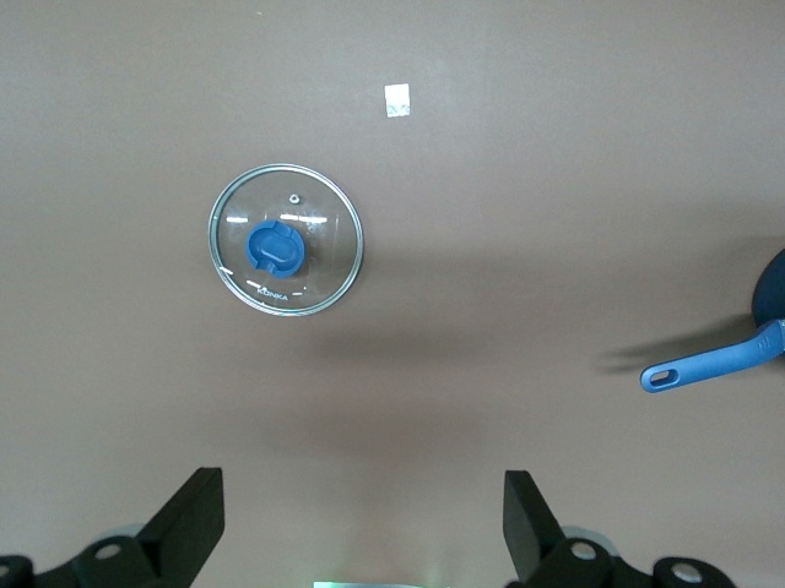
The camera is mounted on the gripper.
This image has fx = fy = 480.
Question: Q: how far are the fingertips from the blue knob at (274, 244)? Tell me briefly.
Answer: I'd put it at 14.1 inches.

